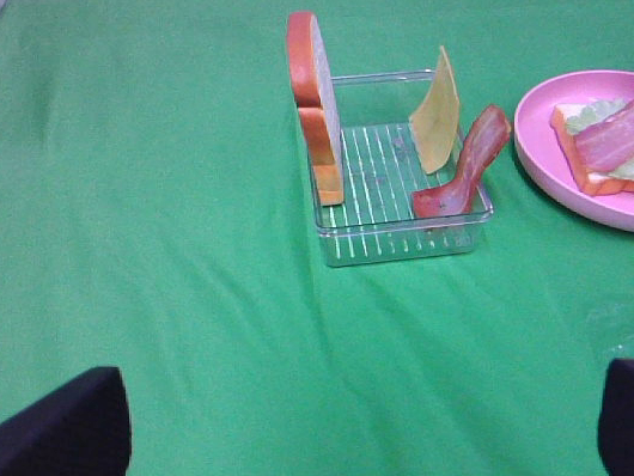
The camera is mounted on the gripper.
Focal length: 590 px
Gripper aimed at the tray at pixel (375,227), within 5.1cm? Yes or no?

No

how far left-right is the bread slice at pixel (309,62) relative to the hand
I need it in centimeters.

3.3cm left

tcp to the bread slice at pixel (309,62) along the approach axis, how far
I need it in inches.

Around 12.9in

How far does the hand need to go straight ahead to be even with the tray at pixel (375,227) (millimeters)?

Around 314mm

